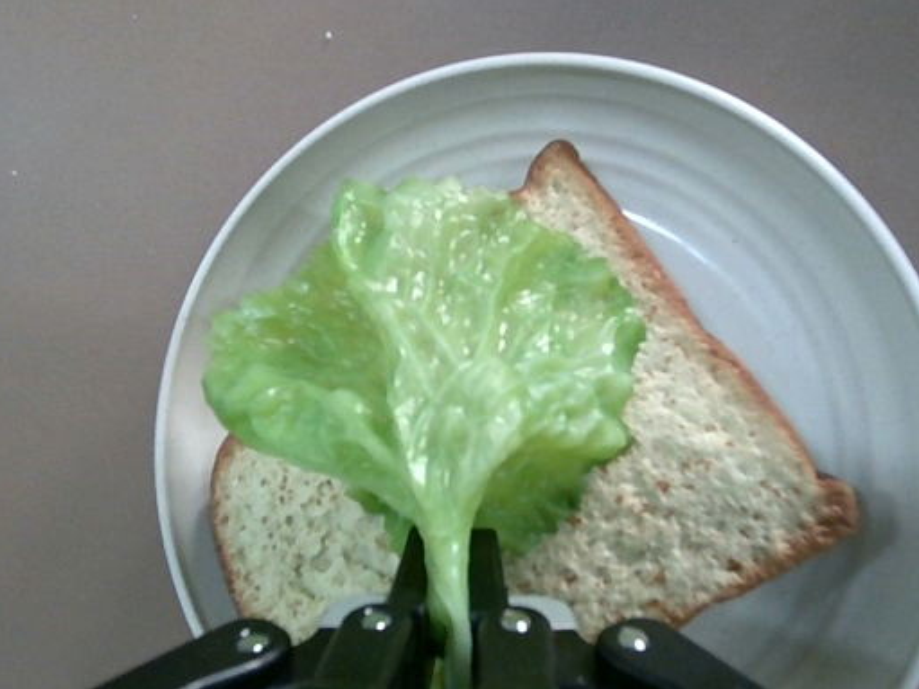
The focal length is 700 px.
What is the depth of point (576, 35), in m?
0.20
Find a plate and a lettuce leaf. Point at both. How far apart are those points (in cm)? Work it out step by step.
Plate: pixel (783, 259), depth ~ 16.8 cm
Lettuce leaf: pixel (439, 364), depth ~ 15.5 cm
Offset in the image plane ~ 8.5 cm
Depth offset = 16.8 - 15.5 = 1.3 cm
Distance = sqrt(offset in the image plane**2 + depth offset**2) = sqrt(8.5**2 + 1.3**2) = 8.6 cm
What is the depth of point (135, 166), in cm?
22.6
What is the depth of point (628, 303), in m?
0.16
